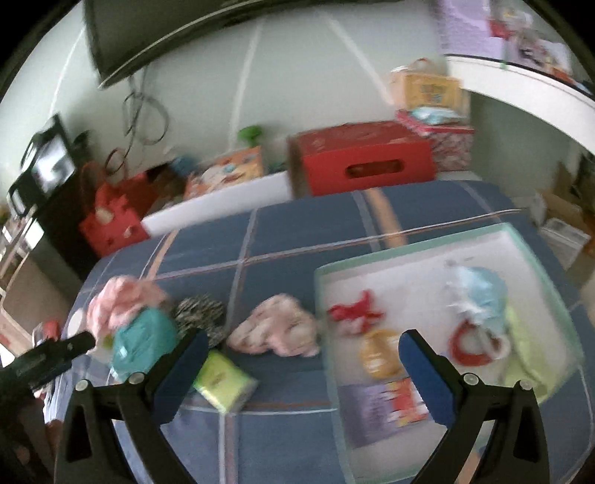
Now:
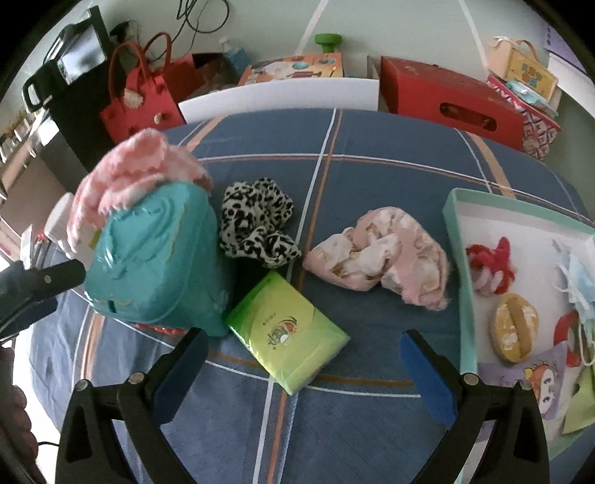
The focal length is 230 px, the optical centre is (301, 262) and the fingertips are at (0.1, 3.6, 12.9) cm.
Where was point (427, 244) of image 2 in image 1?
[297, 314]
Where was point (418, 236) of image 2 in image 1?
[291, 311]
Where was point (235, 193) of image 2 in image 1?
[183, 308]
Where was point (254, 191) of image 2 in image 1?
[195, 304]
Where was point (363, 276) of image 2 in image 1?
[257, 345]
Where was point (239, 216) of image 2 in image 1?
[186, 322]
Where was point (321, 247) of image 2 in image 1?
[236, 330]
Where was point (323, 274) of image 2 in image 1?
[235, 347]
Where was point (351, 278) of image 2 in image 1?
[252, 347]
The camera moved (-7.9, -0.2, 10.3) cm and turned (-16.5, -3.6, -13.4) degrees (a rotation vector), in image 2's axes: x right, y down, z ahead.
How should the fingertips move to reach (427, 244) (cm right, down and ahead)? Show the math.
Match in image 1: (297, 314)
Lens distortion: too large to triangulate
Estimated depth: about 13.9 cm
Right of the camera: about 8.6 cm
Down from the camera: about -1.3 cm
From the fingertips = (right, down, depth) - fingertips = (8.6, -1.3, 13.9) - (0.1, 3.6, 12.9) = (8.5, -4.9, 1.0) cm
Between the fingers? no
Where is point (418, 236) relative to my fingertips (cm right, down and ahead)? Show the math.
Match in image 1: (291, 311)
Lens distortion: too large to triangulate
Estimated depth: about 14.2 cm
Right of the camera: about 8.1 cm
Down from the camera: about -1.8 cm
From the fingertips = (right, down, depth) - fingertips = (8.1, -1.8, 14.2) - (0.1, 3.6, 12.9) = (8.0, -5.4, 1.3) cm
Between the fingers? no
